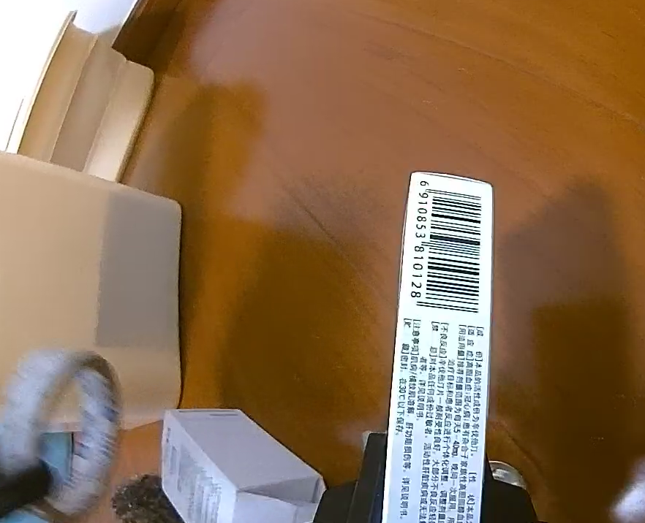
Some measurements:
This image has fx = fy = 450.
Given 35 inches, is the point at 193,195 nearer the camera than that?

yes

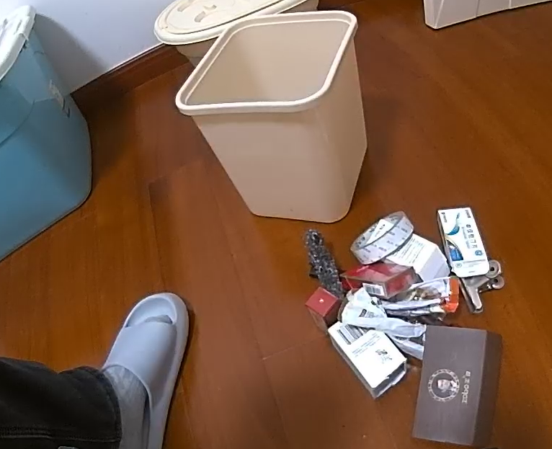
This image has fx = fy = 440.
Given 7 inches, is the point at 55,425 nearer the camera than that?

no

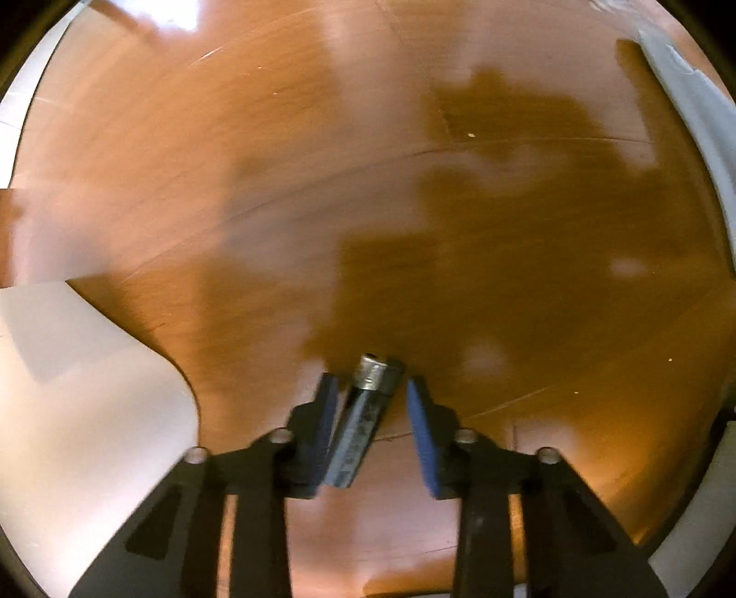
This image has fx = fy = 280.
Given 5.6 inches, is the point at 280,252 nearer the camera than that?

yes

